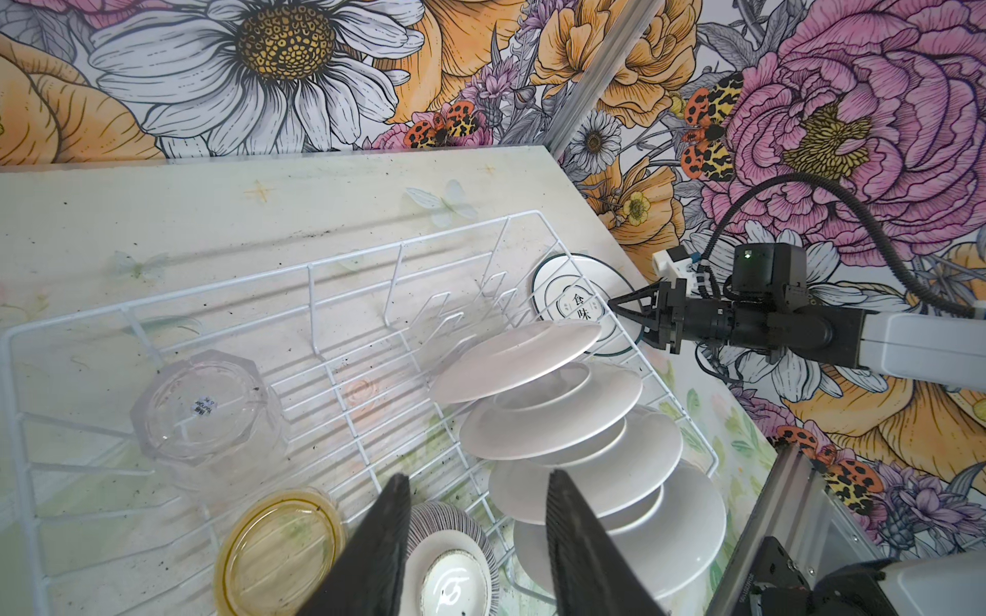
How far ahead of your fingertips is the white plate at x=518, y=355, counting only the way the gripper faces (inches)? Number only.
6.9
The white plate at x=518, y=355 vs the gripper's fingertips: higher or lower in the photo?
higher
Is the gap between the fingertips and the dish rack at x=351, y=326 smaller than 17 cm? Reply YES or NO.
NO
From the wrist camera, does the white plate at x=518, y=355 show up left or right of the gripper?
right
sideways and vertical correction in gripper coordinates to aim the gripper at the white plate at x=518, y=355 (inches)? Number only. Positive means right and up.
(1.3, -3.3)
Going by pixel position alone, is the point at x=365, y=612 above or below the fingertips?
below
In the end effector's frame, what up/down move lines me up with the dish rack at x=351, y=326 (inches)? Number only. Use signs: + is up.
-4.5
